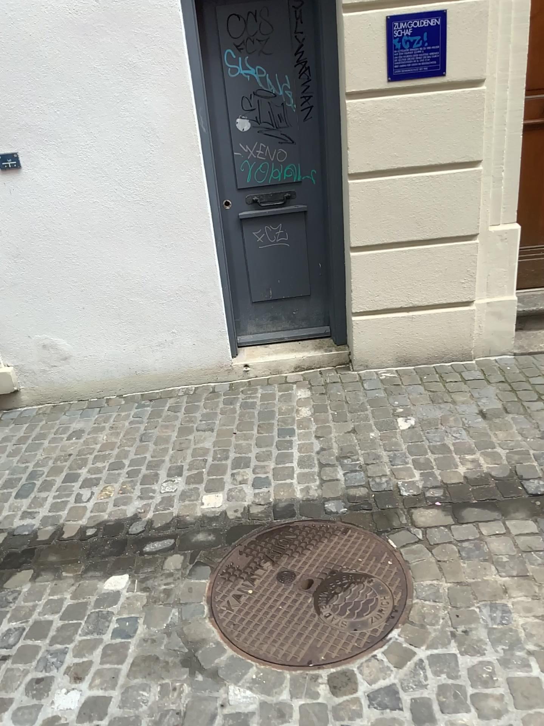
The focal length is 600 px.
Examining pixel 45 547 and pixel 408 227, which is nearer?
pixel 45 547

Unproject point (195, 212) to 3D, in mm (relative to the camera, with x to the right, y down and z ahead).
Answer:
(-399, -754, 3168)

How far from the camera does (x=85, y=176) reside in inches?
121

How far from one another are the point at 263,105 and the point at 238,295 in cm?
107

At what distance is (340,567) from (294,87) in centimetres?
239

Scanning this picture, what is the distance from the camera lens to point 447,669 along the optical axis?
5.62 ft

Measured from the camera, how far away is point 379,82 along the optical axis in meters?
2.87

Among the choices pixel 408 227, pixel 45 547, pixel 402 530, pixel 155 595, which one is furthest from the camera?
pixel 408 227

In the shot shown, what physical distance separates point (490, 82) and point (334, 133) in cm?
79

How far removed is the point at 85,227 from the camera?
3195mm

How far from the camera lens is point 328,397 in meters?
3.26

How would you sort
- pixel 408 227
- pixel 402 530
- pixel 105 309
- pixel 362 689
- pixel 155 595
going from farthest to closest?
pixel 105 309
pixel 408 227
pixel 402 530
pixel 155 595
pixel 362 689

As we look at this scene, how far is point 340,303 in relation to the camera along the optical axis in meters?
3.64

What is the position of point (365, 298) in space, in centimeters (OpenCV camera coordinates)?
(53, -32, 333)

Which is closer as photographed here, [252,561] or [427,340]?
[252,561]

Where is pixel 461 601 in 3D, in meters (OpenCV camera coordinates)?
(0.62, 0.80, 1.94)

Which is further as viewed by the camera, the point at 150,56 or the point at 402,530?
the point at 150,56

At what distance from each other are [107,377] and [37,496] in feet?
3.06

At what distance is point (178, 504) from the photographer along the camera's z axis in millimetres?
2631

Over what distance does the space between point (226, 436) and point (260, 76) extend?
1.88 m

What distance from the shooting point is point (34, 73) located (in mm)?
2887

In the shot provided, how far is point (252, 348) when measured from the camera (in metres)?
3.68

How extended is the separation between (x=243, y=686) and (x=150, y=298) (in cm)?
215
